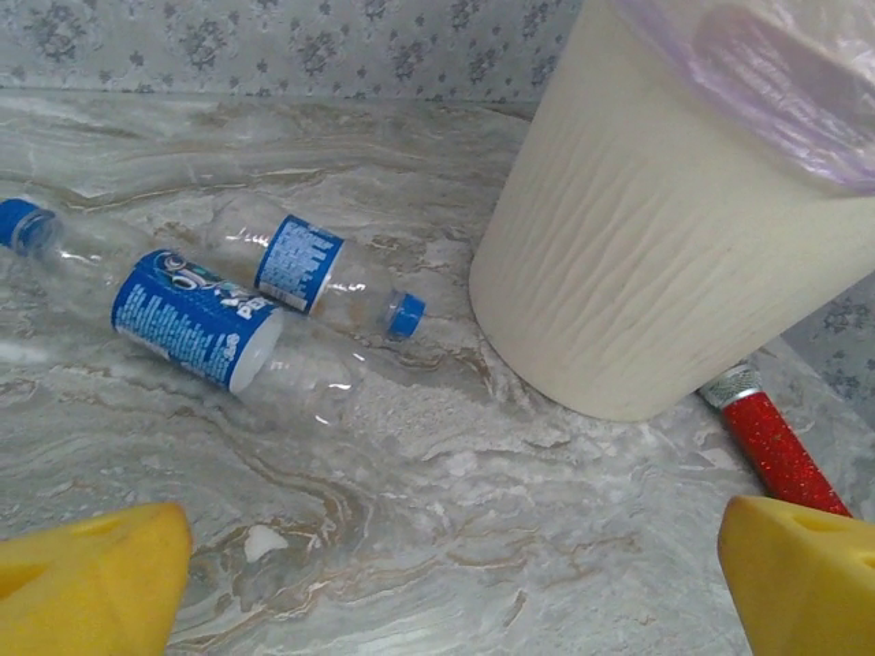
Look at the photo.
Increasing the gripper's distance from the blue Pepsi label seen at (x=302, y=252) requires a lateral move to the right.
Compared with the blue-labelled bottle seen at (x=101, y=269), the blue Pepsi label sits to the right in the photo.
